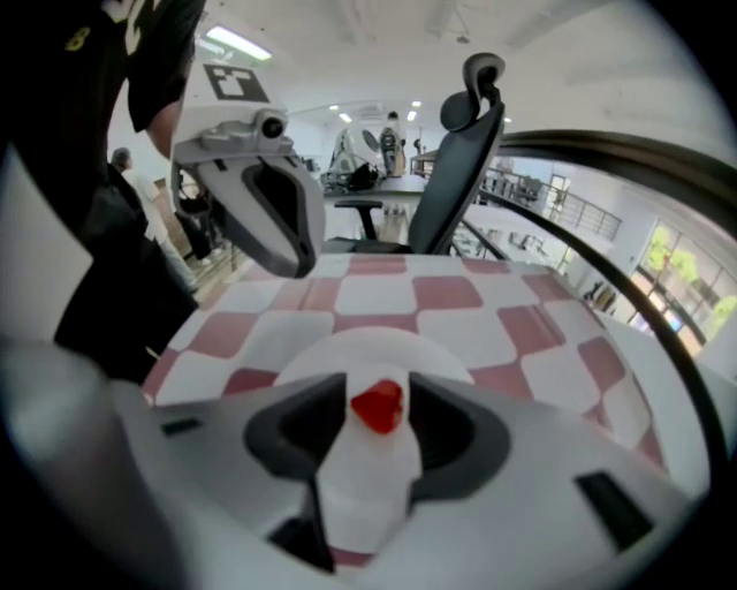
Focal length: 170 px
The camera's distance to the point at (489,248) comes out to 63 cm.
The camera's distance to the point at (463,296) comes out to 20 cm.
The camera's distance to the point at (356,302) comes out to 20 cm.
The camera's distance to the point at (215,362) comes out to 14 cm.
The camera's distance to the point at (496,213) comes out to 367 cm.
